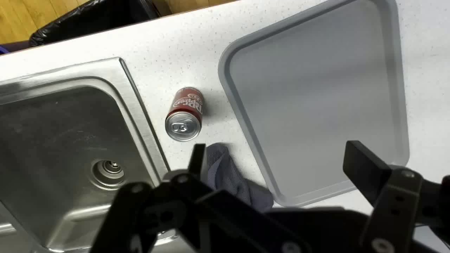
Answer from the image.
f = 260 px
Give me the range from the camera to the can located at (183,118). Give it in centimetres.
Roughly 38.5 centimetres.
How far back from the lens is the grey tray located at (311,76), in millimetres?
I'd say 466 millimetres.
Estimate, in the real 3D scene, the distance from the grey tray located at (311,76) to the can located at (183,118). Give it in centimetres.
Around 24.5 centimetres.
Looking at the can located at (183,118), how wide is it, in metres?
Somewhere near 0.052 metres.
